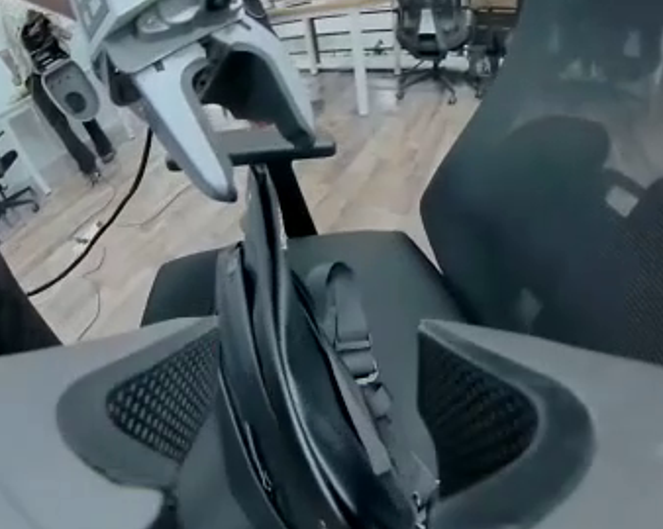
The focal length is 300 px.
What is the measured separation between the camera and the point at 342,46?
7.625ft

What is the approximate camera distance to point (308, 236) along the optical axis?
535mm

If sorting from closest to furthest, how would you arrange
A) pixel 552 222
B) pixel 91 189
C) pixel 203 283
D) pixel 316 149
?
pixel 552 222 < pixel 316 149 < pixel 203 283 < pixel 91 189

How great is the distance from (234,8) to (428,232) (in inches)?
17.46

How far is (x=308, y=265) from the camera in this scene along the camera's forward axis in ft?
1.57

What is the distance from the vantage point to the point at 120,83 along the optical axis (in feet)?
0.44

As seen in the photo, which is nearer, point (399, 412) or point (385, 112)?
point (399, 412)

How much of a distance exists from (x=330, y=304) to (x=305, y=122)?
290 mm

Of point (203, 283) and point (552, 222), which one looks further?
point (203, 283)

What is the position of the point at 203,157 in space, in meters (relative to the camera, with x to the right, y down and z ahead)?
(-0.061, -0.048, 0.125)

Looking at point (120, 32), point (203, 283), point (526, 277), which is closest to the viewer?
point (120, 32)

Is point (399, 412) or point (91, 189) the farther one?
point (91, 189)

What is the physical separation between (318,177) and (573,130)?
3.992 feet

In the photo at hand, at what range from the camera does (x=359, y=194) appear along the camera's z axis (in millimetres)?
1256

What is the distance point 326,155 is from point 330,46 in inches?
110.31

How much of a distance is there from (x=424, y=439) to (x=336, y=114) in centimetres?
192.2

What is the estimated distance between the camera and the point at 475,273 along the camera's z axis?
404 mm

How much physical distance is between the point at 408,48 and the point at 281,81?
1.92 metres

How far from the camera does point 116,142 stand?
204.8 cm

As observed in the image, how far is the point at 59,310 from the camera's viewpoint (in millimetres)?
1025

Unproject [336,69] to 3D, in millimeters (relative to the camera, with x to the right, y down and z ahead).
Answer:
(72, -1911, 2489)

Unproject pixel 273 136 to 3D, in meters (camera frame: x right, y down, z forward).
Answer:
(-0.083, -0.181, 0.388)

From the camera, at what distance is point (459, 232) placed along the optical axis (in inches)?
16.44
